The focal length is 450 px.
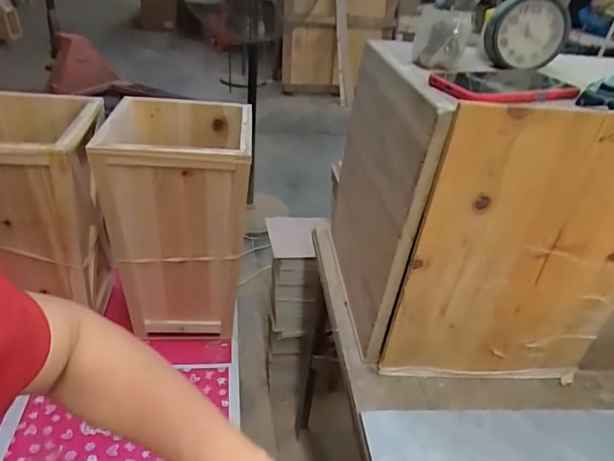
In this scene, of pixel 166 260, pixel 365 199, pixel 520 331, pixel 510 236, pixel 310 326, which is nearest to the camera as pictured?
pixel 510 236

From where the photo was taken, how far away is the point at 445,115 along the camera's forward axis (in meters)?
0.45

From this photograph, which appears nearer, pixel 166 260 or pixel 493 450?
pixel 493 450

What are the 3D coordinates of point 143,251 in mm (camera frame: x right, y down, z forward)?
(-296, 37, 793)

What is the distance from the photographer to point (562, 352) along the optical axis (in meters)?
0.63

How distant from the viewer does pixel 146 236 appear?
77.9 cm

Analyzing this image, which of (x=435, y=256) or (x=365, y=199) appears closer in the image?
(x=435, y=256)

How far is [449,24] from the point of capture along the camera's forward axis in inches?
20.95

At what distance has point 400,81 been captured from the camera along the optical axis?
20.58 inches

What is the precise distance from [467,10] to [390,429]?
1.684 feet

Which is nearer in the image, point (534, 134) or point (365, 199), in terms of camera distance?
point (534, 134)

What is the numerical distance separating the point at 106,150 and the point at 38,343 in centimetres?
43.8

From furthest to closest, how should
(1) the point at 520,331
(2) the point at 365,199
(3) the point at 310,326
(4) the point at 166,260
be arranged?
(3) the point at 310,326 > (4) the point at 166,260 > (2) the point at 365,199 > (1) the point at 520,331

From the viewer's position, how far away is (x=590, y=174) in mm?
481

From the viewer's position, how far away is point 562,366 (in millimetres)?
653

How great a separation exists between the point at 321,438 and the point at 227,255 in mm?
699

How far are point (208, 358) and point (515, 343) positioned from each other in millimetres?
623

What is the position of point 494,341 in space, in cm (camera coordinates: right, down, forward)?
(24.6, 14.7, 60.5)

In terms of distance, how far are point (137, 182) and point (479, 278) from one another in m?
0.53

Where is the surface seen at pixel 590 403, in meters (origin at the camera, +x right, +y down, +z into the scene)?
(0.388, 0.237, 0.637)

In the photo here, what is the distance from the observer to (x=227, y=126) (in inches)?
35.18

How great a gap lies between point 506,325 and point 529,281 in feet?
0.24

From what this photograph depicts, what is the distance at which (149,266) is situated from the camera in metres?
0.82
